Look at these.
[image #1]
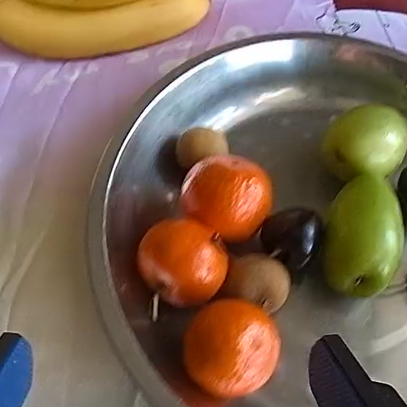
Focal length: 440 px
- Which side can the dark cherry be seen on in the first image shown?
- Right.
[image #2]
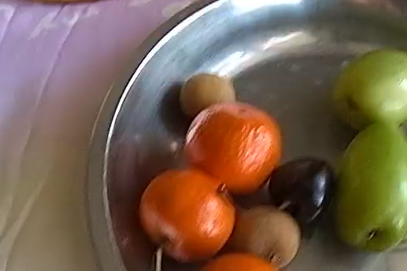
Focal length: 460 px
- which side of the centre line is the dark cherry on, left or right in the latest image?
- Right.
